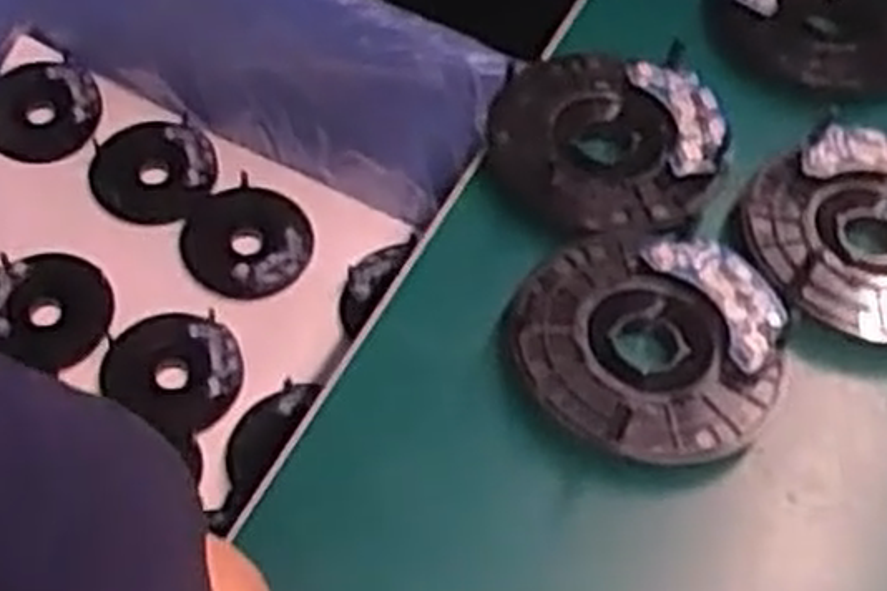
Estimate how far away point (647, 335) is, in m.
0.466
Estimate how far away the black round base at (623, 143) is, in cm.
53.5
